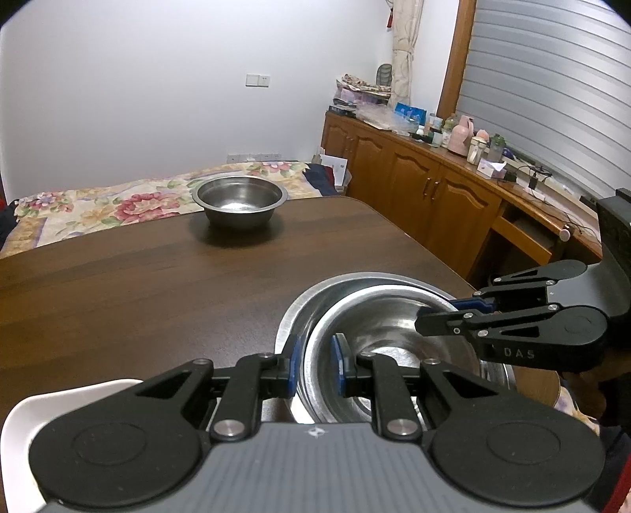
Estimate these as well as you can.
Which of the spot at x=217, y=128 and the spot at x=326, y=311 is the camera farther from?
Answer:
The spot at x=217, y=128 is the more distant one.
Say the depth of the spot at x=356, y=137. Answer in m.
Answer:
I'd say 1.85 m.
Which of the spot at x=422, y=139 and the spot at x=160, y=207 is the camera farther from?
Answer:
I'd go with the spot at x=422, y=139.
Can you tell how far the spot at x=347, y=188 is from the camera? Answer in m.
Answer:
About 2.06 m from the camera.
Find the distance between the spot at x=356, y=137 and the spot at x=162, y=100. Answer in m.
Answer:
Approximately 1.35 m.
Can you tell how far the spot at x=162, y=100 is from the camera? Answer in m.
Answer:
Roughly 1.47 m from the viewpoint.
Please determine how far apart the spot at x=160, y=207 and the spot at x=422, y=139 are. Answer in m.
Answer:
Just about 1.49 m.
